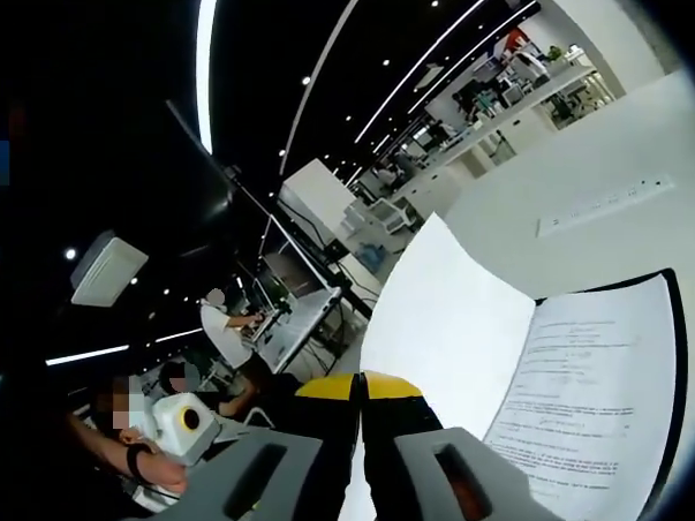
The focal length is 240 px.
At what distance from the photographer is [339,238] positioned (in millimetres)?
4458

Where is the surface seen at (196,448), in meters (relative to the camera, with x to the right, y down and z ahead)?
(-0.153, 0.185, 0.150)

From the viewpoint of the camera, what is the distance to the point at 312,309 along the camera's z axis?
1.989 feet

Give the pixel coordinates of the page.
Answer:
(448, 321)

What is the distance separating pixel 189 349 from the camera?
450.5 cm

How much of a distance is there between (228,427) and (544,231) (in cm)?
55.4

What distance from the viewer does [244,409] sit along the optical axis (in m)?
1.12

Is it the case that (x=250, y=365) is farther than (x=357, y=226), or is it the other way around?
(x=357, y=226)

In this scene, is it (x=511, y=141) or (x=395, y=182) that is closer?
(x=511, y=141)

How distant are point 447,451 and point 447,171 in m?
2.67

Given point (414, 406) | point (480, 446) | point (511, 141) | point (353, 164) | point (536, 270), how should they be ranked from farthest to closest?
point (353, 164)
point (511, 141)
point (536, 270)
point (414, 406)
point (480, 446)

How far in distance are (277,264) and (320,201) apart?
3999mm

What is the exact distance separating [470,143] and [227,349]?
3199mm

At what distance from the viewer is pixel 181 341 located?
448.2 cm

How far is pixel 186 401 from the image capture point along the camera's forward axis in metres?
0.17

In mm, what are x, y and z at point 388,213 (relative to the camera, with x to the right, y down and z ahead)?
(581, -660, 3346)

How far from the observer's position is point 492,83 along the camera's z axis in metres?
3.02

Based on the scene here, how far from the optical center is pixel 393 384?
3.63 inches
